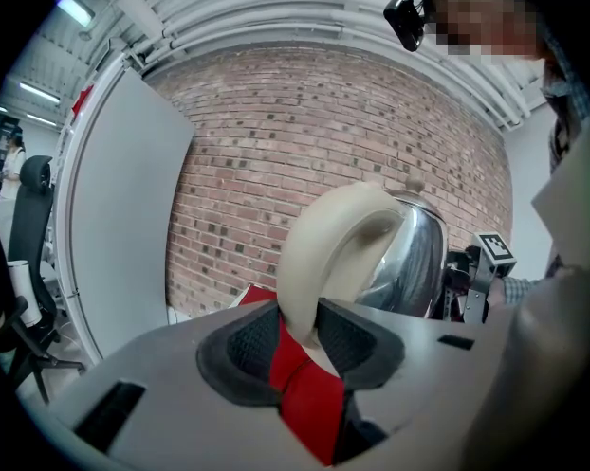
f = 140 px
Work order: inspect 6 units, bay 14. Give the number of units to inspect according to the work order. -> The work order says to inspect 6 units.
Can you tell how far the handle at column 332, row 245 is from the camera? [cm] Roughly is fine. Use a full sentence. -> The handle at column 332, row 245 sits 9 centimetres from the camera.
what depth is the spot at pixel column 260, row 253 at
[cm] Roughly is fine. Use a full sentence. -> The photo places the spot at pixel column 260, row 253 at a depth of 66 centimetres.
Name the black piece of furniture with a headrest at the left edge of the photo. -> An office chair
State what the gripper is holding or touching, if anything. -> A cream-coloured curved handle
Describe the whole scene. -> A gripper with black and red fingers grasps the cream handle of a shiny metal kettle-like vessel in front of a brick wall. A person in a plaid shirt stands at the right, near another gripper-like device with a square black-and-white marker. At the left are a pale panel, a black office chair and part of a room with ceiling lights.
